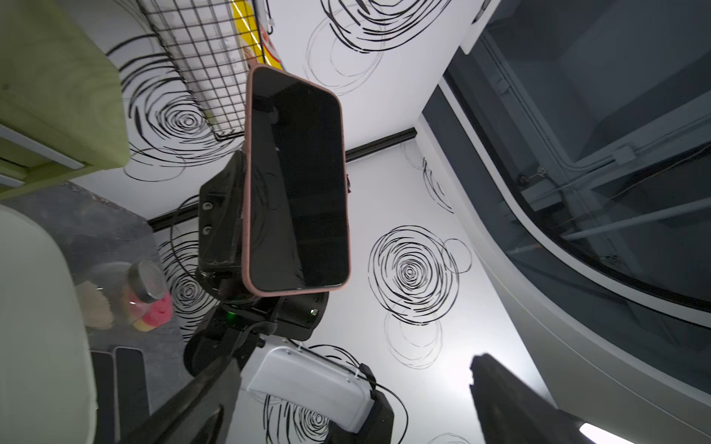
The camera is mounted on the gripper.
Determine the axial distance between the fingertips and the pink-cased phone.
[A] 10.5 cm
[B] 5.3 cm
[B] 5.3 cm

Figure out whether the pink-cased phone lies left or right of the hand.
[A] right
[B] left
[B] left

